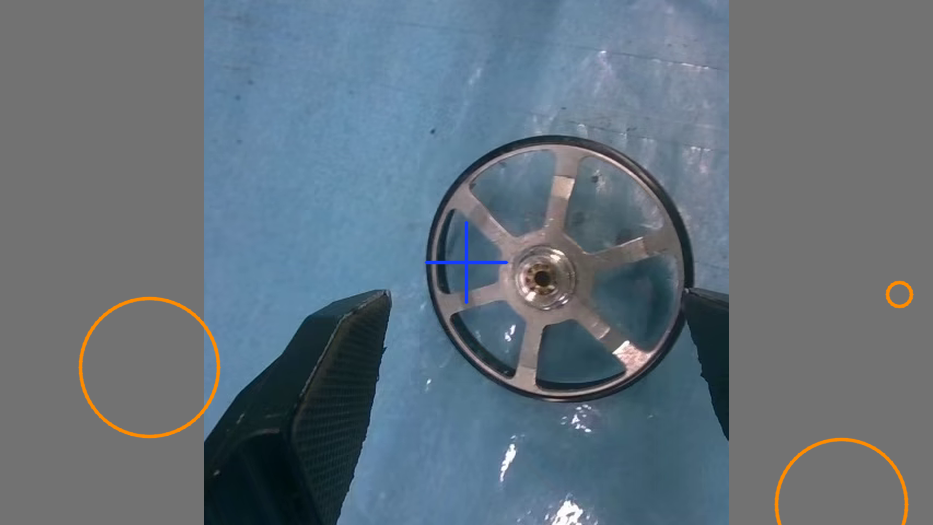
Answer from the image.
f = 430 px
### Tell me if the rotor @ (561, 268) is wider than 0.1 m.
no

